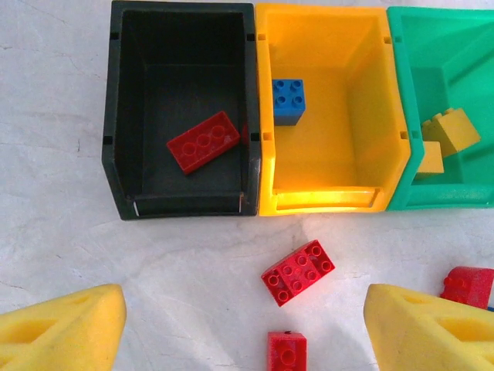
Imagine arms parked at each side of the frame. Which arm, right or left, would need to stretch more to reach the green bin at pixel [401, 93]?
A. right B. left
B. left
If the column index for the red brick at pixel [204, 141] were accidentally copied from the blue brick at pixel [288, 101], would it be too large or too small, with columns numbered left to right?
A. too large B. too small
A. too large
